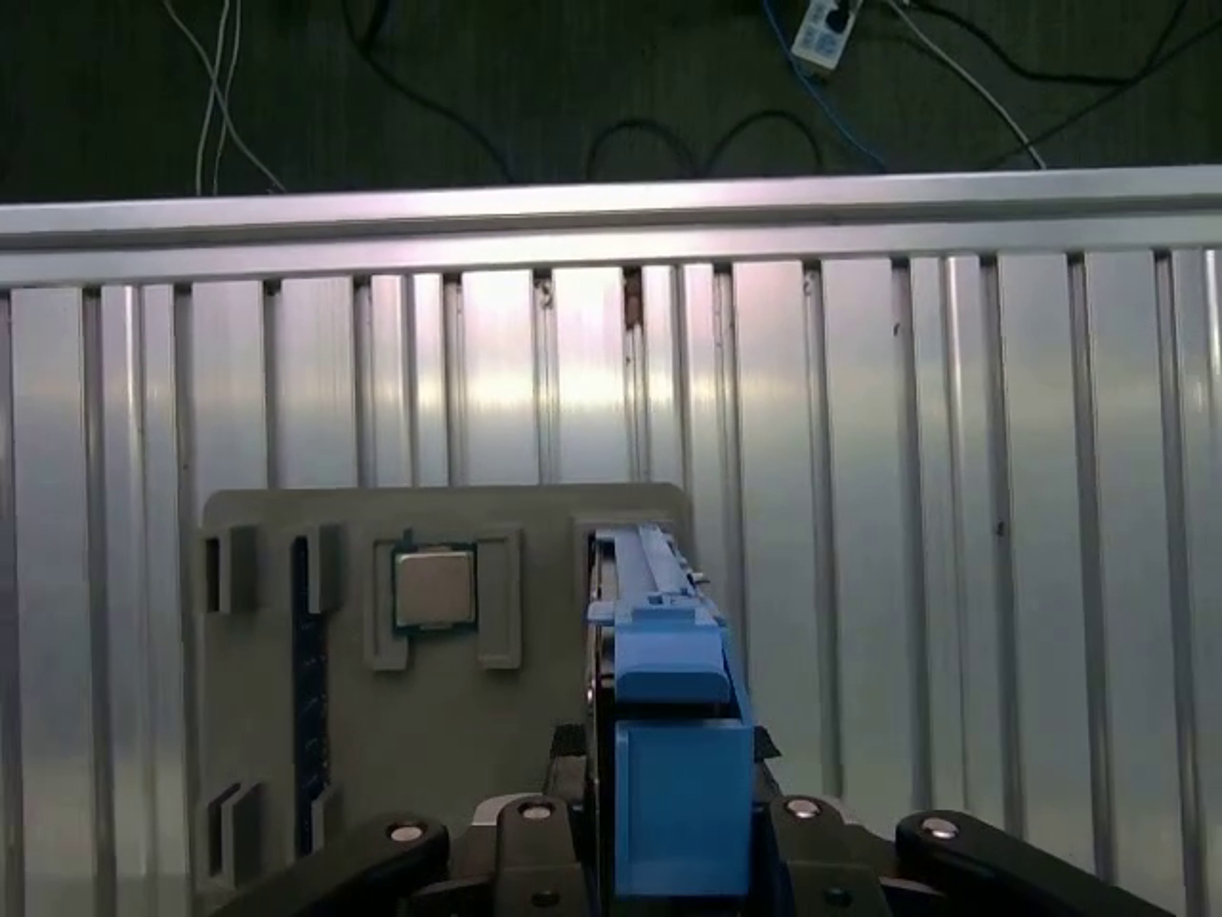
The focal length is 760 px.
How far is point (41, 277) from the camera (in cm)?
33.3
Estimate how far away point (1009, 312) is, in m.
0.338
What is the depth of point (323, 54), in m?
1.188
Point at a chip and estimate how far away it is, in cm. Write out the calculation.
Position in the image: (434, 587)
Endpoints: (434, 549), (434, 629)
Size in the image = 629 - 549 = 80 px
True size ≈ 3.3 cm
Distance from the camera = focal length × true size / size in the image = 760 × 3.3 / 80 = 31.4 cm
